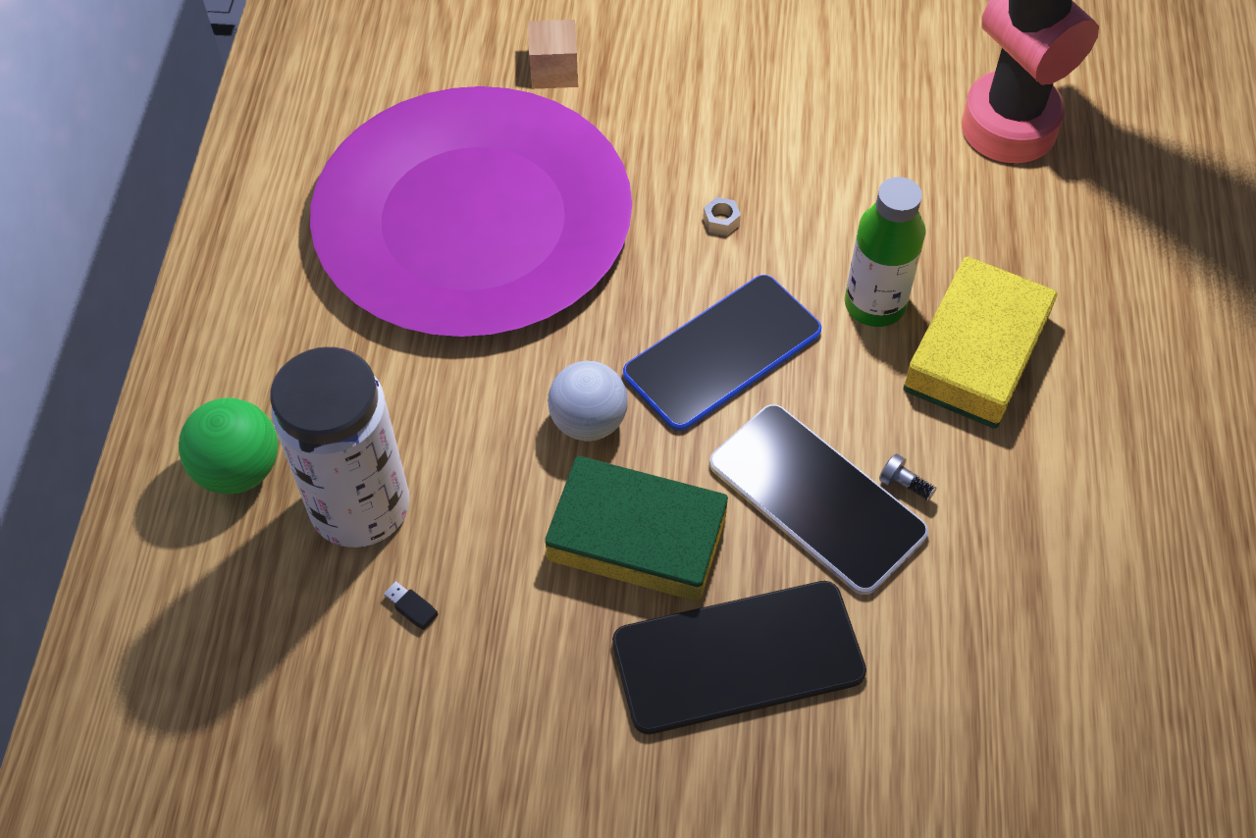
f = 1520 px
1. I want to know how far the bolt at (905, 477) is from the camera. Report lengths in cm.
105.6
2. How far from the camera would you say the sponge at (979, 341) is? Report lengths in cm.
109.4
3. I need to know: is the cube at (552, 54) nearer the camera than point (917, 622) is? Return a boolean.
False
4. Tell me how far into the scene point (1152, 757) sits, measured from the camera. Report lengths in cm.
96.6
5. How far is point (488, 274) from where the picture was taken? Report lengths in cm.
116.6
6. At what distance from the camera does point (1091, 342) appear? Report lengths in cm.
113.5
